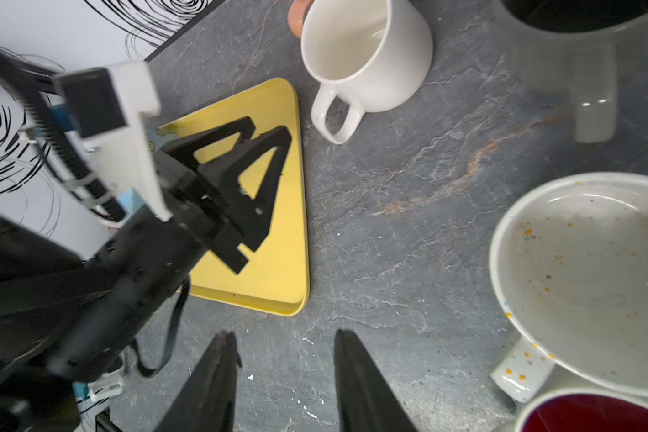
(1) Should someone who says the handle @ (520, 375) appears right of the gripper in the wrist camera view be corrected?
Solution: no
(2) If the handle were pushed a little toward the left edge of the frame, would it get farther from the centre?
Solution: no
(3) If a scanner read this picture from top to bottom, which of the handle or the speckled mug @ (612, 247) would get scanned first?
Solution: the speckled mug
